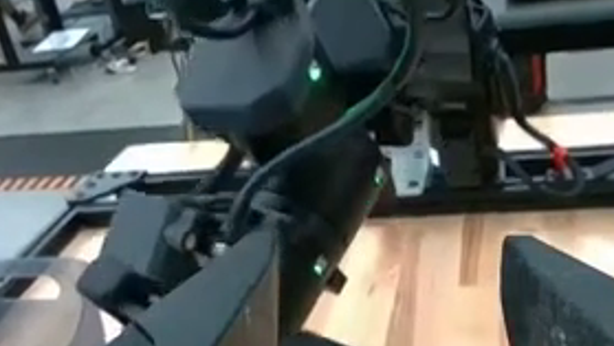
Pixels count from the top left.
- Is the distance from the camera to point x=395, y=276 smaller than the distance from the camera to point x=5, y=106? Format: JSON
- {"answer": true}
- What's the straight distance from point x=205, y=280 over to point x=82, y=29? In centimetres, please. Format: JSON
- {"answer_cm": 474.5}
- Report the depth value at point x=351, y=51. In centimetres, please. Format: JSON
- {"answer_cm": 36.7}
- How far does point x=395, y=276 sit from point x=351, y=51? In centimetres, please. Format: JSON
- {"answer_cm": 21.5}
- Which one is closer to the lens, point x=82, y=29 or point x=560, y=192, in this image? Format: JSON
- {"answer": "point x=560, y=192"}
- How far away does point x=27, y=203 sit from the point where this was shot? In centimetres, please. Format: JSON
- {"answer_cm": 278.5}
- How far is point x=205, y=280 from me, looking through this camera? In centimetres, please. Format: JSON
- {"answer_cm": 8.8}
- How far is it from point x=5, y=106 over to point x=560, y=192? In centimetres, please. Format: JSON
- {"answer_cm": 387.7}
